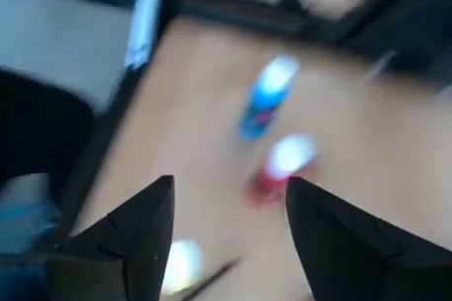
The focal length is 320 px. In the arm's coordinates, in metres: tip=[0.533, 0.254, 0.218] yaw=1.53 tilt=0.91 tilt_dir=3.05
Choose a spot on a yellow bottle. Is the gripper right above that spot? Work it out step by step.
Yellow bottle: at (176, 262)
Going straight down, the gripper lands at: (200, 280)
Offset right in the image ≈ -0.020 m
Offset up in the image ≈ -0.002 m
Image right, in the arm's axes = (cos(yaw), sin(yaw)) = (cos(1.53), sin(1.53)) = (0.041, 0.999)
Image up, in the arm's axes = (-sin(yaw), cos(yaw)) = (-0.999, 0.041)
Move = offset right × image right + offset up × image up = -0.020 × (0.041, 0.999) + (-0.002) × (-0.999, 0.041) = (0.001, -0.020) m
Target = tip + move = (0.533, 0.254) + (0.001, -0.020) = (0.534, 0.234) m
Distance to move = √(0.001² + (-0.020)²) = 0.02002 m
Lined up (within 0.02 m)? 0.02002 ≥ 0.02, so no
